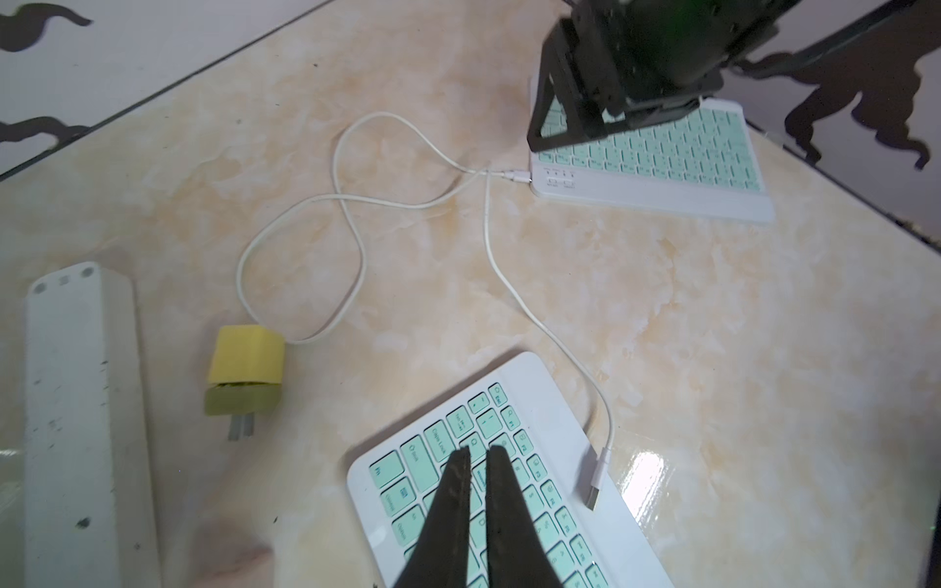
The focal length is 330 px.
- What movement along the gripper's own three axes takes its tips to the white power strip @ (89,503)? No need to be exact.
- Left 203 mm; down 88 mm; forward 44 mm
- Tell me if the yellow charger block @ (246,370) is further right than the fingers. (yes/no)
- No
- How far does the arm still need to advance before the fingertips are even with the yellow charger block @ (246,370)? No need to be exact.
- 86 mm
